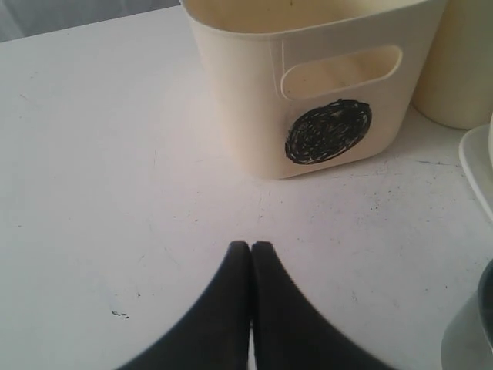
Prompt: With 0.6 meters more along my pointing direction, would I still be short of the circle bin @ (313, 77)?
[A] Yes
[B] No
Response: B

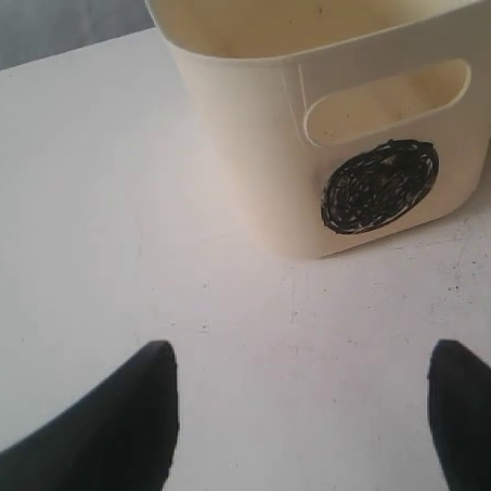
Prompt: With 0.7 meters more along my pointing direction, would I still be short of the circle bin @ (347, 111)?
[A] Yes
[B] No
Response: B

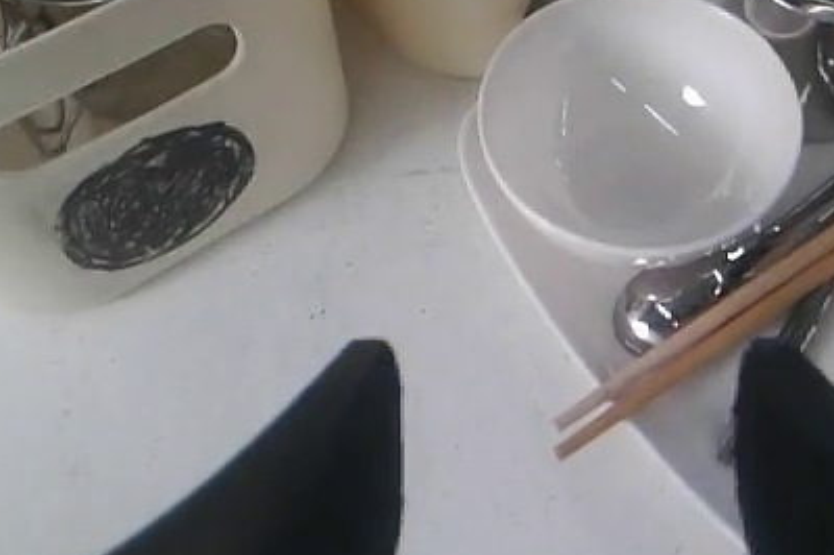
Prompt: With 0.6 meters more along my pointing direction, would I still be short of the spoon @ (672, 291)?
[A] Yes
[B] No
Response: B

